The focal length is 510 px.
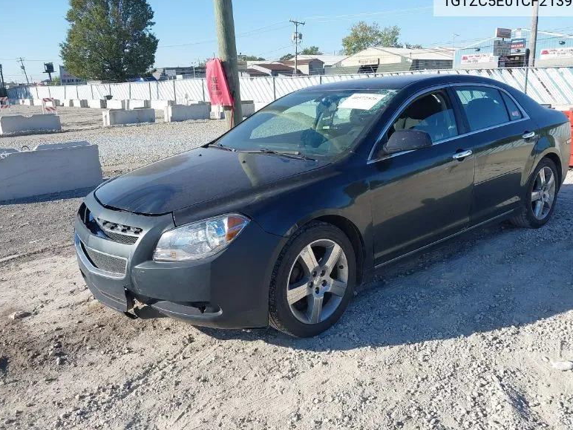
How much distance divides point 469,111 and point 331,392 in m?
2.88

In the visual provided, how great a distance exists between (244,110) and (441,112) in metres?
21.2

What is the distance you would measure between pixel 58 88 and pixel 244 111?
1429 inches

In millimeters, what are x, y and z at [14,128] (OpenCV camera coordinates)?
(-10778, -3413, 20361)

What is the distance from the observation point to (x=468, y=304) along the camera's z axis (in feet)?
12.4

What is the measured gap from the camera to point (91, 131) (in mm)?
20350

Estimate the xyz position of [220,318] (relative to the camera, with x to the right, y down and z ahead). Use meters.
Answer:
(-0.38, 0.61, 3.00)

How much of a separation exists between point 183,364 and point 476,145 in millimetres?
2966

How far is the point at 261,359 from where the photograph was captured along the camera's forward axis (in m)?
3.19

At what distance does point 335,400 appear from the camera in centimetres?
276

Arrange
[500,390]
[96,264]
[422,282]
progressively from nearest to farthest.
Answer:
[500,390], [96,264], [422,282]

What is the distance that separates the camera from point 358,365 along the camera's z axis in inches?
121

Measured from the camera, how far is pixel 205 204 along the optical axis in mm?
3058

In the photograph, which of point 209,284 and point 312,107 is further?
point 312,107

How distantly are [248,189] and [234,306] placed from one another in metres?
0.73

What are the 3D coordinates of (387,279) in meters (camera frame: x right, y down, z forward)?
(0.85, 0.54, 4.28)

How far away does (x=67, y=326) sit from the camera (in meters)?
3.73

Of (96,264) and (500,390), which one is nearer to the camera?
(500,390)

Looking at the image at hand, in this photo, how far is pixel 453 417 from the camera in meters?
2.59

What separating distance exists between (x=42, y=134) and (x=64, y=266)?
1703 cm

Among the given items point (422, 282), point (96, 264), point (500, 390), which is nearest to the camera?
point (500, 390)

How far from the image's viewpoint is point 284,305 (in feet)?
10.3

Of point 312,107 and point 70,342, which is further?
point 312,107
